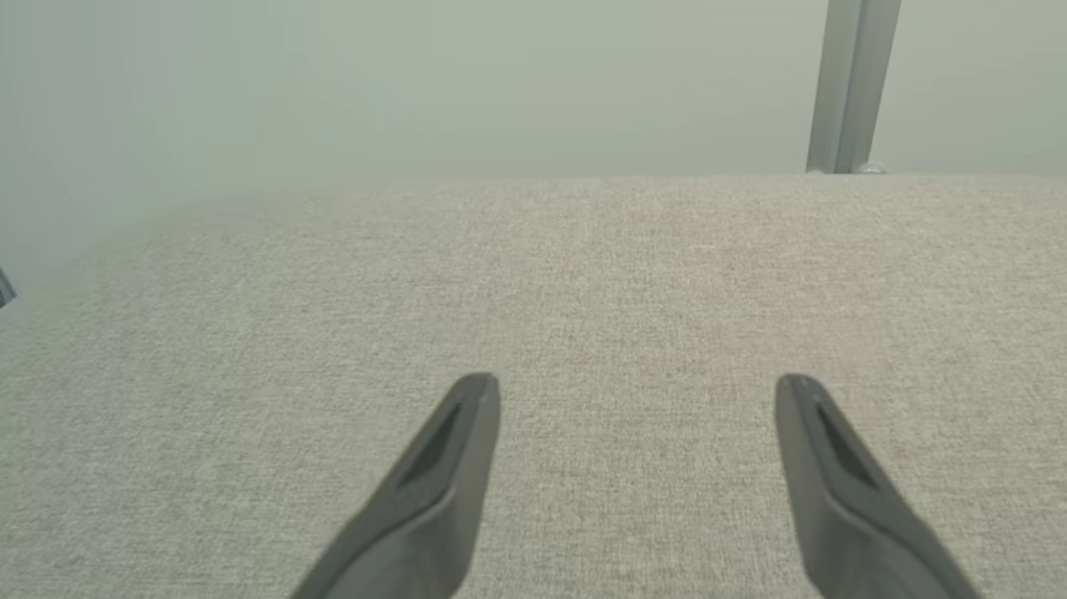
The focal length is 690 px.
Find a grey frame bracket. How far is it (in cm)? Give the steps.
Position in the image: (851, 116)
Edge pixels: (826, 16), (896, 24)
Apparent size = √((896 − 826)² + (24 − 16)²) = 70 px
Physical size ≈ 6.9 cm
Depth = focal length × physical size ÷ apparent size = 690 × 6.9 ÷ 70 = 68.0 cm
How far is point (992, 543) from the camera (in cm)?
19.6
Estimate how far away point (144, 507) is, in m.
0.217
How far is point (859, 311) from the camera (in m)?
0.285
